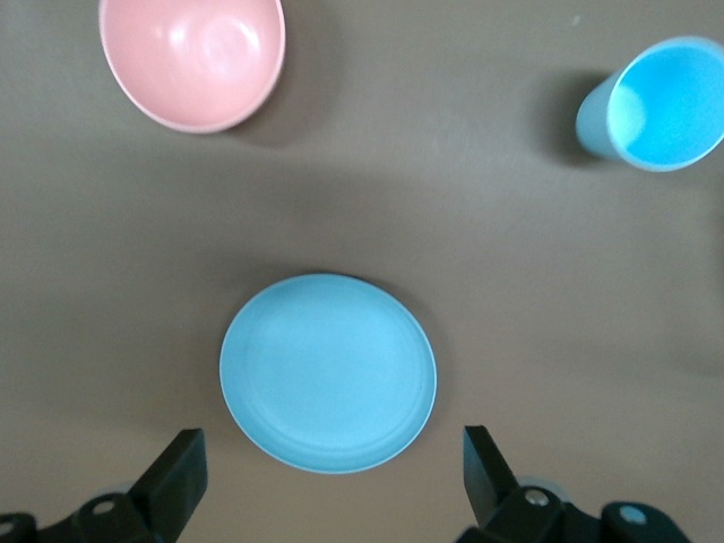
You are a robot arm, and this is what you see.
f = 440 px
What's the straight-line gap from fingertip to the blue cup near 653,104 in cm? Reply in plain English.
34.5 cm.

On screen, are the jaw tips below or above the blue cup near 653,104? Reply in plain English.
The jaw tips appear below the blue cup near 653,104 in the shot.

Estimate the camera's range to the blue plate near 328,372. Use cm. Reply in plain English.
Roughly 42.4 cm.

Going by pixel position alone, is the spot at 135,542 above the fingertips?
No.

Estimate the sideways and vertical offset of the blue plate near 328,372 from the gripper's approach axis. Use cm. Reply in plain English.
It's 2.2 cm to the left and 6.6 cm down in the gripper's frame.

